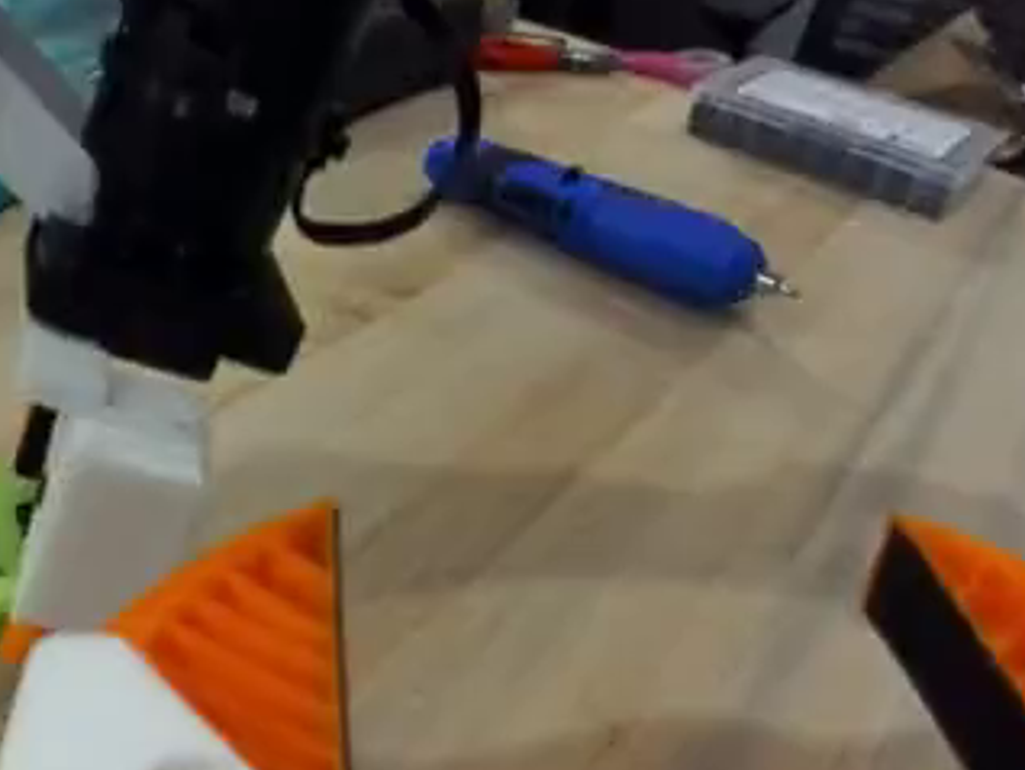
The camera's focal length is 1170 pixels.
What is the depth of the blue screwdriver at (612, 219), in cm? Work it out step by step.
Actual span: about 4.2 cm
Endpoints: (595, 263), (625, 188)
Span in pixels = sqrt((625 - 595)^2 + (263 - 188)^2) = 81 px
Depth = focal length * actual span / span in pixels = 1170 * 4.2 / 81 = 60.7 cm
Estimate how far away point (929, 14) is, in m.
1.611
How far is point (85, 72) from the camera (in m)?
0.669
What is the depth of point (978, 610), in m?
0.168
